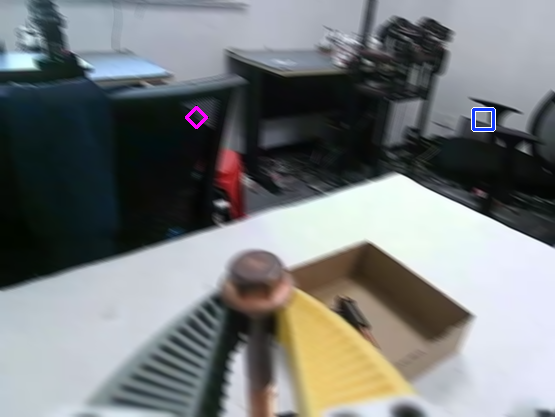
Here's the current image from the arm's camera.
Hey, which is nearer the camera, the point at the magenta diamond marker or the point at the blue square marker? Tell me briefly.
the point at the magenta diamond marker

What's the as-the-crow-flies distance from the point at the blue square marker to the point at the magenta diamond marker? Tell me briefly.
Somewhere around 2.19 m.

